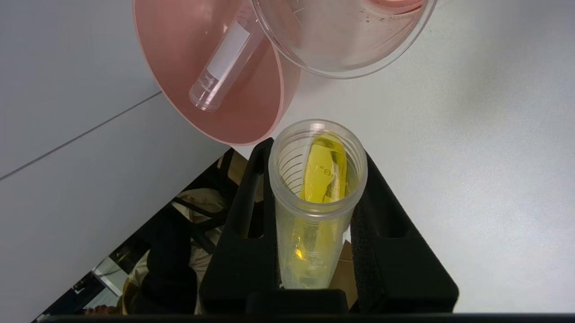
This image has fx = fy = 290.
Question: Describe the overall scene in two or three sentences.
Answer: A black gripper holds a clear plastic tube with a bright yellow object inside, above a white surface. Nearby are a pink container with another clear tube lying in it and a round transparent container. Dark items and part of a person seem to be visible in the background at the lower left.

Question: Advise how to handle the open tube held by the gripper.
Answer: Keep it upright and grip it gently so the yellow object doesn't fall out and the plastic isn't crushed.

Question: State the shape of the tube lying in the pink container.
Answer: It is a long, narrow cylinder.

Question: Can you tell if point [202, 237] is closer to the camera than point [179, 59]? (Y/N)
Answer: N.

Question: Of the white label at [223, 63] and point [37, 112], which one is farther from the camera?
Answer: Point [37, 112].

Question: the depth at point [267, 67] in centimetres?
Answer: 27.6 centimetres.

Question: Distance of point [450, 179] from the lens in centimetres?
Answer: 25.4 centimetres.

